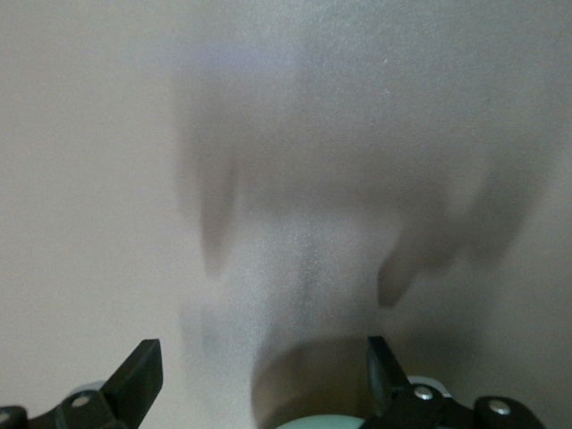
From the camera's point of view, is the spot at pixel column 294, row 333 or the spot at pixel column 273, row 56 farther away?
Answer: the spot at pixel column 294, row 333
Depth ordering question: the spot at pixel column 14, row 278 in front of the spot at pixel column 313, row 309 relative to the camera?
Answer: no
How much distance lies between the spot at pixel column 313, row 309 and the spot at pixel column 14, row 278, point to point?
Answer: 0.183 meters
